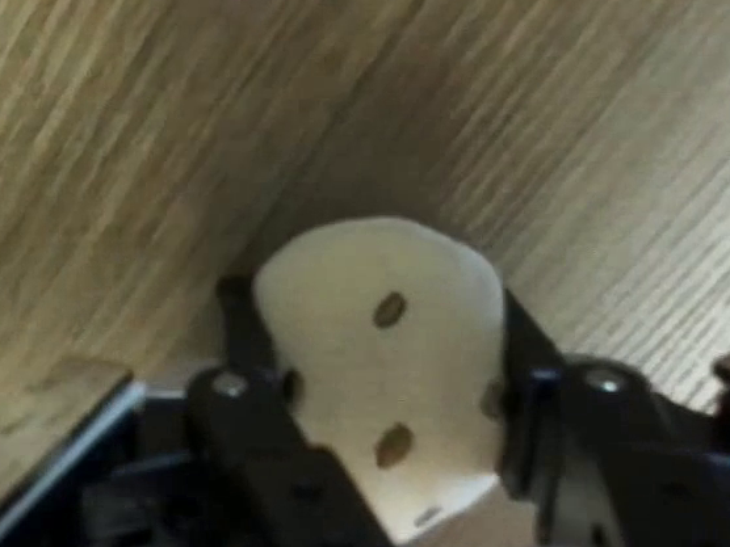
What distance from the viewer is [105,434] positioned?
0.381 ft

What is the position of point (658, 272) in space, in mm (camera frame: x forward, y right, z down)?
(188, 53, 0)

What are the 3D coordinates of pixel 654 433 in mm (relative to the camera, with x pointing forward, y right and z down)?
(121, 33, 19)

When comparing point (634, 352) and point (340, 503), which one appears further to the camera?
point (634, 352)

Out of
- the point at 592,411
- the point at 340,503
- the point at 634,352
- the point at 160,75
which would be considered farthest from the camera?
the point at 634,352

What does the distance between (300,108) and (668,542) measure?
94 mm

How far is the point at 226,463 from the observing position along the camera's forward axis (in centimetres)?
10.7

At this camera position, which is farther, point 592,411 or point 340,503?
point 592,411

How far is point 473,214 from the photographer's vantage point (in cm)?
17.6

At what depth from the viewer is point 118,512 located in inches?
4.56

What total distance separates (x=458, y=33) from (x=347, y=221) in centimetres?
3.6

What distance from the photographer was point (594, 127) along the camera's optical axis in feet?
0.57

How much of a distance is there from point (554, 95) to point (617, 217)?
0.088 feet

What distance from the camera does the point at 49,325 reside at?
17.2 centimetres

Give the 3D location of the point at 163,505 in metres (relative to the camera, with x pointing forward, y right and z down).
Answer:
(0.120, -0.025, 0.029)

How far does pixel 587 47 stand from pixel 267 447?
0.307 ft

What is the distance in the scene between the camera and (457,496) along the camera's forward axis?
14.9 cm

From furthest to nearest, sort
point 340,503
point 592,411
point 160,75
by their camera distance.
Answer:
point 160,75, point 592,411, point 340,503

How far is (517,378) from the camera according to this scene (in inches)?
5.66

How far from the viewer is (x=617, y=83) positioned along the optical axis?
170 millimetres

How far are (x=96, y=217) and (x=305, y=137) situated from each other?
3.9 centimetres

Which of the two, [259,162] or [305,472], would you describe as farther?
[259,162]

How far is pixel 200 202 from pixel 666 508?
95mm
